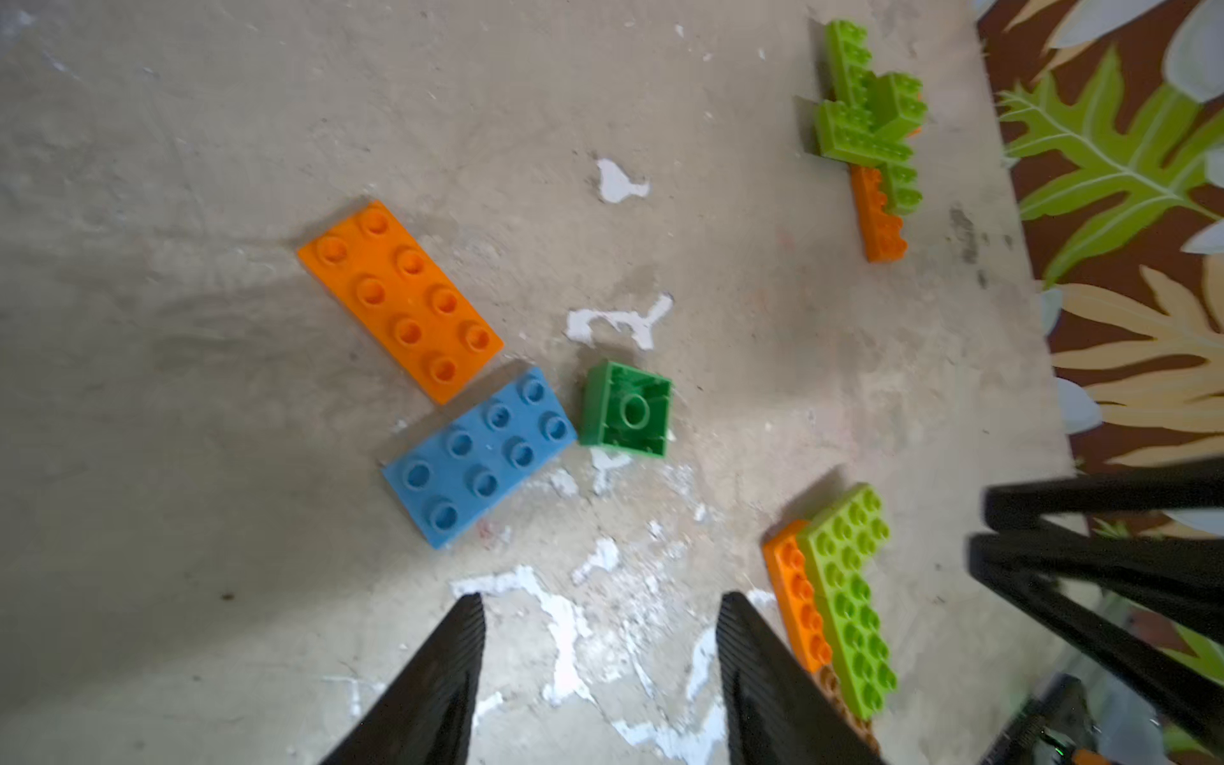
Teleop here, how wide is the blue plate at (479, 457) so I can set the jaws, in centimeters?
around 3.1 cm
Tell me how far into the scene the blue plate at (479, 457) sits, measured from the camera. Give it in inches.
around 6.0 in
